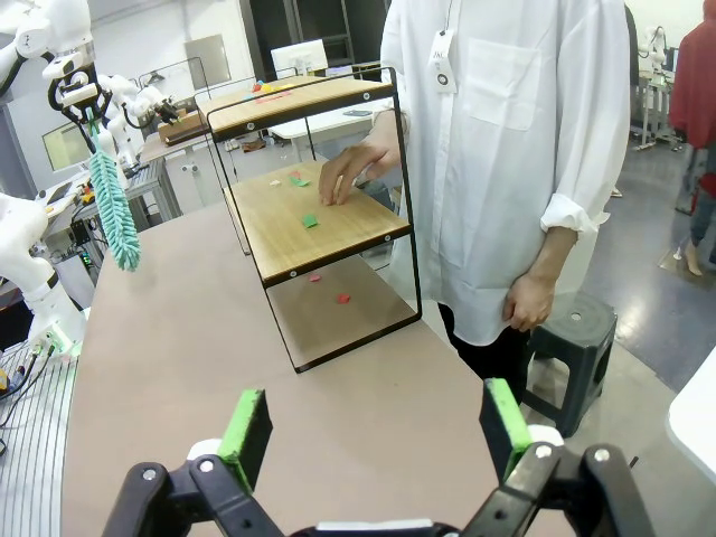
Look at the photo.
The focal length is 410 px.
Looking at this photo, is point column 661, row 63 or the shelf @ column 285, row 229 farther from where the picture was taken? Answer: point column 661, row 63
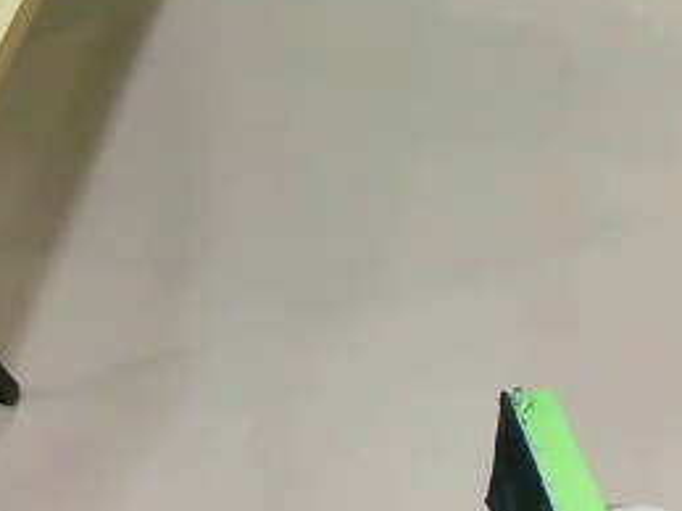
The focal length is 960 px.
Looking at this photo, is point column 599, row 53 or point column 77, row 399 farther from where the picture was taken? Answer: point column 599, row 53
